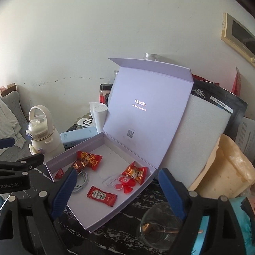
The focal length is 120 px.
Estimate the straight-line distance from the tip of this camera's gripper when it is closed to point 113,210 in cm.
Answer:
14.0

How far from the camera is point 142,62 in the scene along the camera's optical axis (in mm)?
246

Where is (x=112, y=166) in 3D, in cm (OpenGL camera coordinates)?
(-4.4, -11.8, -35.3)

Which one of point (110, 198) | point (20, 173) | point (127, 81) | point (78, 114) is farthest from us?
point (78, 114)

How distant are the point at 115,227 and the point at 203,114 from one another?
1.036ft

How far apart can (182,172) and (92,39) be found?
59.7cm

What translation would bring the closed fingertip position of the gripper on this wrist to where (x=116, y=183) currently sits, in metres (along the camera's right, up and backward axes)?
(-0.019, -0.108, -0.177)

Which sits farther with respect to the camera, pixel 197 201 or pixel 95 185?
pixel 95 185

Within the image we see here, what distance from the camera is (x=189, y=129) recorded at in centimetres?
23.9

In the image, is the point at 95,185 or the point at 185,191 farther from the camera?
the point at 95,185

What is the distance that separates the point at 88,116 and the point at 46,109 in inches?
12.76

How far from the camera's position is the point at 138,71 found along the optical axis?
299mm

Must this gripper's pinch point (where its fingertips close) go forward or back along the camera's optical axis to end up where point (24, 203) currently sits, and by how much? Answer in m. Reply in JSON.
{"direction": "back", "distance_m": 0.080}

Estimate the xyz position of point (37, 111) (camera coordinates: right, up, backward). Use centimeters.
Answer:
(-26.1, 5.3, -27.9)

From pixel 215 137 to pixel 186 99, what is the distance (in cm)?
10.4

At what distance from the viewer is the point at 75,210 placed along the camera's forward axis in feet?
0.740

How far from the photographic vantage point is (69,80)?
21.94 inches

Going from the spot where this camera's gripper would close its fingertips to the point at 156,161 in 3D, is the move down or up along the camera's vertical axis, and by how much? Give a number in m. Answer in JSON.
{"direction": "down", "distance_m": 0.039}

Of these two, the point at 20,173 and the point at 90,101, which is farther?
the point at 90,101

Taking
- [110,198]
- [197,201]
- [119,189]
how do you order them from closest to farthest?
1. [197,201]
2. [110,198]
3. [119,189]

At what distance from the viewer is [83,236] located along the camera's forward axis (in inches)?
6.86

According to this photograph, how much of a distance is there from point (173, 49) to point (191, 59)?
78 millimetres

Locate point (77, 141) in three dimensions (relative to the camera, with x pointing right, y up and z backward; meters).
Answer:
(-0.180, -0.047, -0.407)

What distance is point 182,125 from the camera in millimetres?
246

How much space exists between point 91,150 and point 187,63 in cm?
47.5

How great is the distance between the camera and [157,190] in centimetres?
29.2

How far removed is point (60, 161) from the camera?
31.2cm
